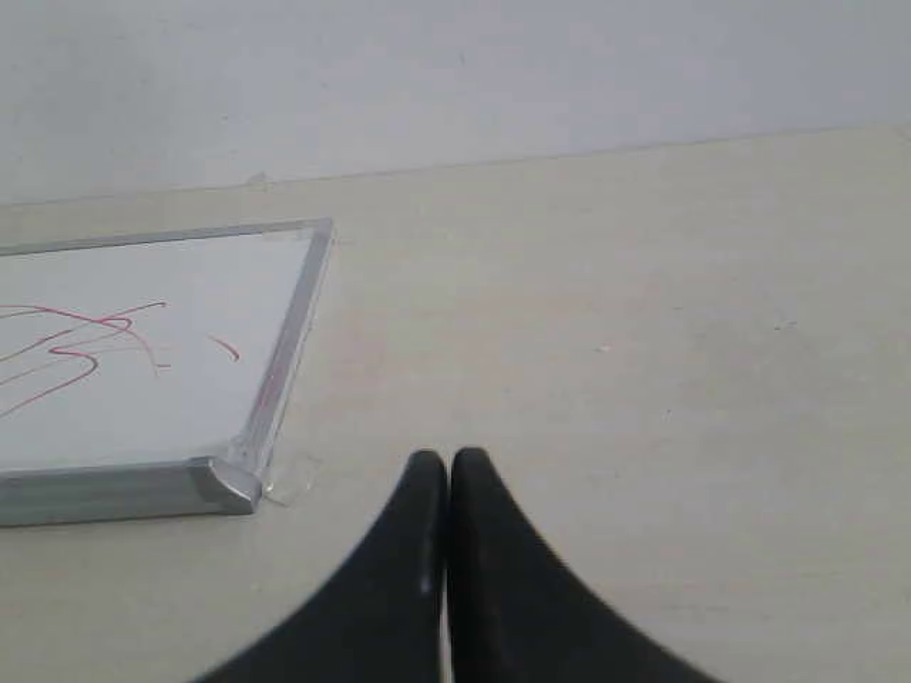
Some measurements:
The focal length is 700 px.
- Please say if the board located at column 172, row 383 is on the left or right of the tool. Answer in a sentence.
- The board located at column 172, row 383 lies to the gripper's left.
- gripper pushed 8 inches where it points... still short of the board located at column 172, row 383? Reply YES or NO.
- YES
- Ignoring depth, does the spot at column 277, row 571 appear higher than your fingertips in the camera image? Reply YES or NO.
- NO.
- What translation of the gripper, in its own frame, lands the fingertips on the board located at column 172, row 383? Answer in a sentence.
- It's 6.7 inches left, 4.9 inches down and 11.7 inches forward.
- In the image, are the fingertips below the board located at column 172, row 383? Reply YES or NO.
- YES.
